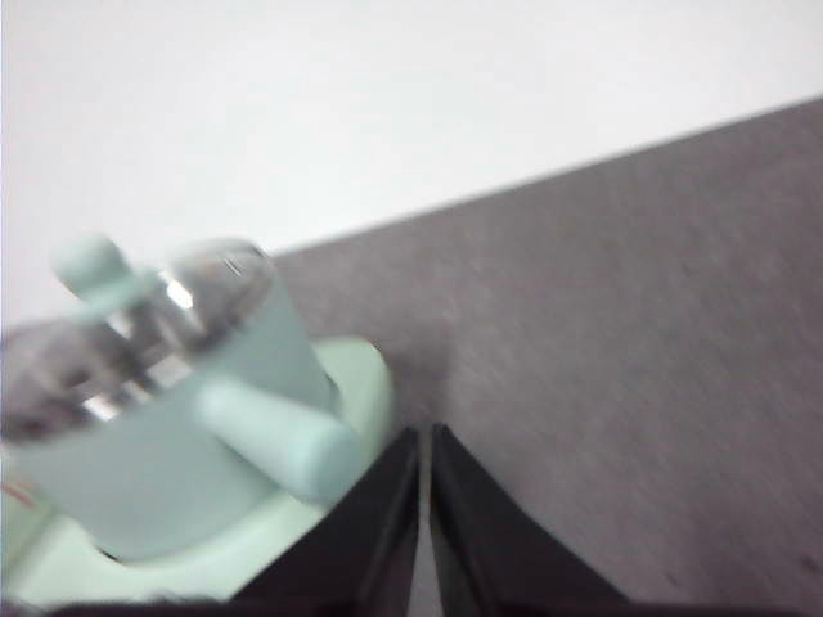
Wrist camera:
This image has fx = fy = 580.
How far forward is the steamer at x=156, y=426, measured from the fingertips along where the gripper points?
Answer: 11.0 centimetres
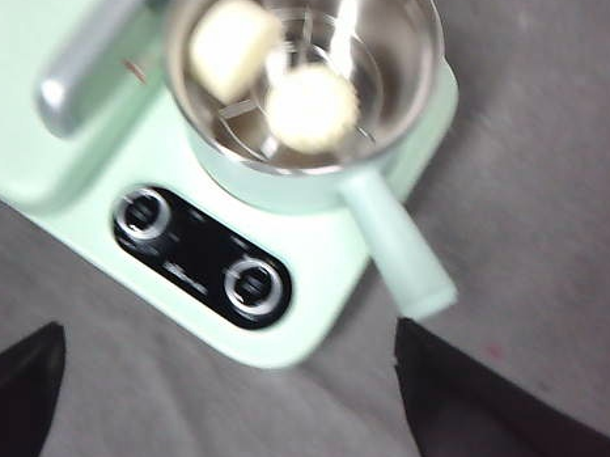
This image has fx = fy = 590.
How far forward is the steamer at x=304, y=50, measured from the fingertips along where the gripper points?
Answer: 28.7 centimetres
